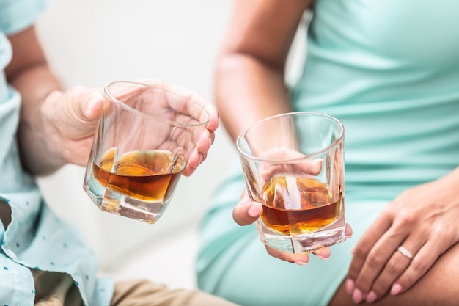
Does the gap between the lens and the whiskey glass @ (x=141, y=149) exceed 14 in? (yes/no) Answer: yes
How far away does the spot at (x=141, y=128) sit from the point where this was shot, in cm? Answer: That's 80.7 cm.
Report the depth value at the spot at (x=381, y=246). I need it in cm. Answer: Estimated at 93.5 cm.
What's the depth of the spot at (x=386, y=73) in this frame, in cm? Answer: Its depth is about 107.2 cm.
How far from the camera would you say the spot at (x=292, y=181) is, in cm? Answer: Around 82.3 cm.
